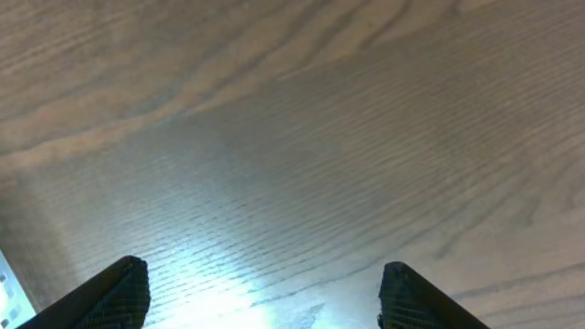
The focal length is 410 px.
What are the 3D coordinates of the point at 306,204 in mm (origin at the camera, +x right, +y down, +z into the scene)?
(10, 31, 324)

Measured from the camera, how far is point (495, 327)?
1.174ft

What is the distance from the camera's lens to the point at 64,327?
6.2 cm

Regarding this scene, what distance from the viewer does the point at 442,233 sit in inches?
13.32

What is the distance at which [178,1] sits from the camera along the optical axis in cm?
28.7

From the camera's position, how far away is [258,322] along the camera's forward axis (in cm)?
33.8

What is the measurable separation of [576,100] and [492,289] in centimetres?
16.4

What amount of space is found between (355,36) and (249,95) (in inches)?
3.56

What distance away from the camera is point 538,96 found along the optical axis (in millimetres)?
325

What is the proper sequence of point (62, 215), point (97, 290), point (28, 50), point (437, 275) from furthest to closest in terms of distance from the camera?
point (437, 275) > point (62, 215) > point (28, 50) > point (97, 290)

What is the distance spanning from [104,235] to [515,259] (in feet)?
1.088

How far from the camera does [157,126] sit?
0.302 meters

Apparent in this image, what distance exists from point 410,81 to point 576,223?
18.1 cm

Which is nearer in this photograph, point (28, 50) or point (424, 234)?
point (28, 50)

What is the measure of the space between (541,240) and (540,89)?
0.123 m

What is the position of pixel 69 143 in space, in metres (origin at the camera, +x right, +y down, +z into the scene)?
(-0.170, -0.016, 0.298)

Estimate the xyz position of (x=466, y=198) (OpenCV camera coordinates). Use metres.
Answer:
(0.137, 0.026, 0.335)

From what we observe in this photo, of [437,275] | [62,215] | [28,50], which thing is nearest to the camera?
[28,50]

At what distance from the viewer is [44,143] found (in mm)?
296

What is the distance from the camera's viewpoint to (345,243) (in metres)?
0.332

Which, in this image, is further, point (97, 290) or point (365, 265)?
point (365, 265)

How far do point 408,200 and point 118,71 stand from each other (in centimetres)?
24.5

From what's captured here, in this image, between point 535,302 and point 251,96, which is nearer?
point 251,96
